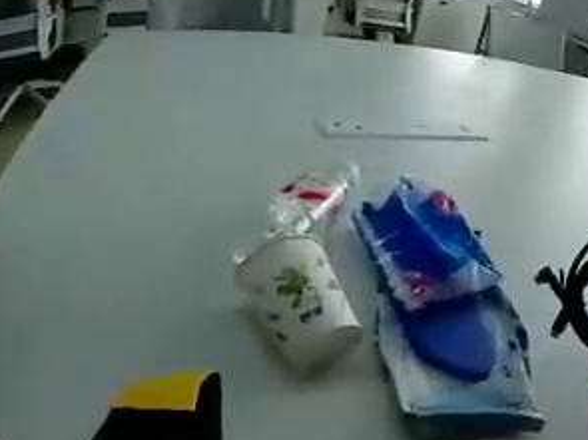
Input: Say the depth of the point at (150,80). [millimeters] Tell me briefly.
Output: That's 702mm.
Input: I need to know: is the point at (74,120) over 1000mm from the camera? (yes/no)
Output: no
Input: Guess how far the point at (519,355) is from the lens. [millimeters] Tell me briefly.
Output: Close to 294mm.
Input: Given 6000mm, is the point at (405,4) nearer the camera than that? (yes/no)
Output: yes
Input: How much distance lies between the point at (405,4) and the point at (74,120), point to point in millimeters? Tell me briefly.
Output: Best guess: 3229mm.
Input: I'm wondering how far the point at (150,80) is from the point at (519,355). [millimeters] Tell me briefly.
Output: Just about 700mm.
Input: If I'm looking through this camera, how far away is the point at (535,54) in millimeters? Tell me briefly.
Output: About 1426mm.
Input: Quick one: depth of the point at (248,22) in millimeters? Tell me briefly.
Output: The camera is 1068mm from the point at (248,22).
